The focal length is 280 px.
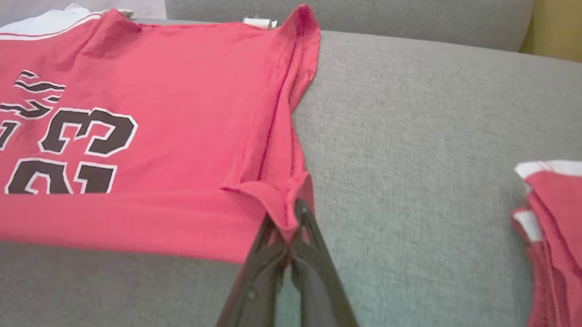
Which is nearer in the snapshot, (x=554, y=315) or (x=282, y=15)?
(x=554, y=315)

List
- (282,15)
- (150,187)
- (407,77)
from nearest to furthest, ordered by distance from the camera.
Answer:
(150,187) → (407,77) → (282,15)

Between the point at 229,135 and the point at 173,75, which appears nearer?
the point at 229,135

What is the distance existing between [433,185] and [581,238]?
0.248 ft

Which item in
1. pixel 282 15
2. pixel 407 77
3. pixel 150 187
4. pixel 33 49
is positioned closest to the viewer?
pixel 150 187

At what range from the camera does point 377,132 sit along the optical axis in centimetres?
20.9

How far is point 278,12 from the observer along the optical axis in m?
0.423

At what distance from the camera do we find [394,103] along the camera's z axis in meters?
0.226

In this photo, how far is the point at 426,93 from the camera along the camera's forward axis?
23.3 cm

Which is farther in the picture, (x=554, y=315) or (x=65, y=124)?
(x=65, y=124)

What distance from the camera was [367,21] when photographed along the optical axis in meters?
0.402

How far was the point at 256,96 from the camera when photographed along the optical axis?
0.763 ft

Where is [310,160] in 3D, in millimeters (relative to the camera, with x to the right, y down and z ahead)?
(14, -2, 198)

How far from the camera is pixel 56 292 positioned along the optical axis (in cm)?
16.3

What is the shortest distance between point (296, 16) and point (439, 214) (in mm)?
215

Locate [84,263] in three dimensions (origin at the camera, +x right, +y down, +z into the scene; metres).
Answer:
(-0.132, 0.063, 0.171)

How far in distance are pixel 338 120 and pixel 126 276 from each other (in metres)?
0.178

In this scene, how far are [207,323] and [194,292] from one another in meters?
0.019

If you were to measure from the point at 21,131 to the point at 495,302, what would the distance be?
35.1cm

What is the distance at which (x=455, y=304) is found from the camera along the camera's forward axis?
15.0cm

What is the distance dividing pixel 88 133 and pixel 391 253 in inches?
9.25

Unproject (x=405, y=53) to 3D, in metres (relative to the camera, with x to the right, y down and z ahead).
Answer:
(0.104, -0.100, 0.267)

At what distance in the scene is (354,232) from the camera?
0.563 ft
